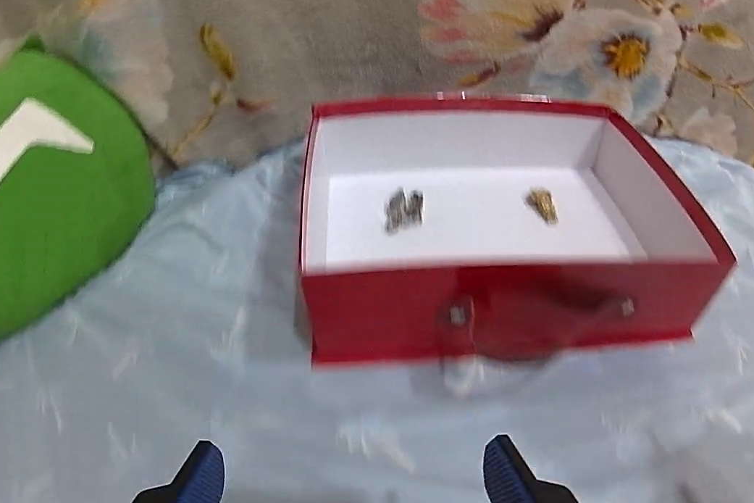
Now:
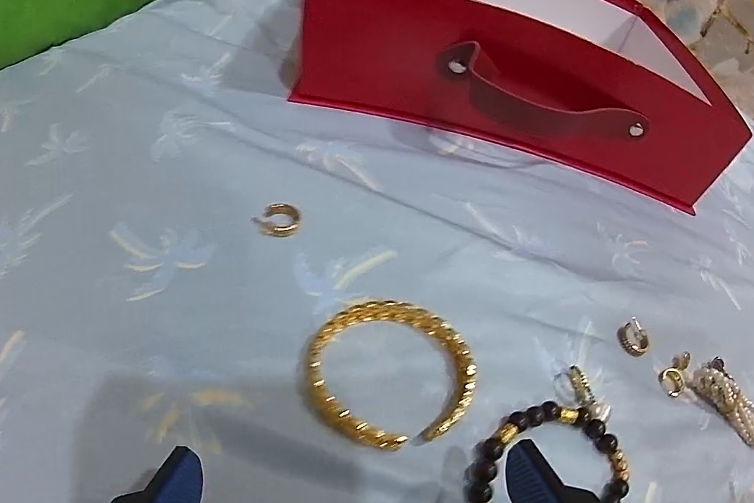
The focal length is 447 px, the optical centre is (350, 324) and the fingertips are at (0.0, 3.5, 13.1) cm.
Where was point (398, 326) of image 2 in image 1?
out of view
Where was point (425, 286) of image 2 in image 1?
out of view
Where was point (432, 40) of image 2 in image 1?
[429, 295]
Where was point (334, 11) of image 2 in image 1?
[334, 297]
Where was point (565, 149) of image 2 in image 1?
[566, 340]
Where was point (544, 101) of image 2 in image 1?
[540, 315]
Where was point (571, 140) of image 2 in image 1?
[570, 335]
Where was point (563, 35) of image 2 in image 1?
[546, 266]
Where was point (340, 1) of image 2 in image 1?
[336, 291]
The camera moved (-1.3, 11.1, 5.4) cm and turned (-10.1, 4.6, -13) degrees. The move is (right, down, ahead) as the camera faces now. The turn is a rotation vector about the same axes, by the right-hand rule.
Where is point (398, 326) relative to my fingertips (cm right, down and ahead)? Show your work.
In image 1: out of view, so can't triangulate
Depth: about 17.3 cm
Right of the camera = (x - centre x) * depth / focal length = (398 - 350) * 17.3 / 447 = 1.9 cm
Down from the camera = (y - centre y) * depth / focal length = (326 - 324) * 17.3 / 447 = 0.1 cm
Offset = (right, down, depth) - fingertips = (1.9, 0.1, 17.3) - (0.0, 3.5, 13.1) = (1.9, -3.4, 4.2) cm
Is that point where the fingertips would close? no
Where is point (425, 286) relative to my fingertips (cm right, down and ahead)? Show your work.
In image 1: out of view, so can't triangulate
Depth: about 18.6 cm
Right of the camera = (x - centre x) * depth / focal length = (425 - 350) * 18.6 / 447 = 3.1 cm
Down from the camera = (y - centre y) * depth / focal length = (286 - 324) * 18.6 / 447 = -1.6 cm
Offset = (right, down, depth) - fingertips = (3.1, -1.6, 18.6) - (0.0, 3.5, 13.1) = (3.1, -5.1, 5.5) cm
Is that point where the fingertips would close? no
